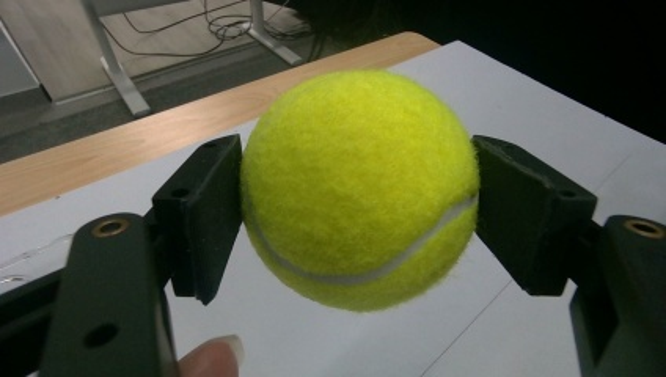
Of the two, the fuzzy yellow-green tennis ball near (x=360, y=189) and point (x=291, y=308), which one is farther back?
Point (x=291, y=308)
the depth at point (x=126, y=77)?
1.583m
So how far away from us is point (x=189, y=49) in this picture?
1.885m
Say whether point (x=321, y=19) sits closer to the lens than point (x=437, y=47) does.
No
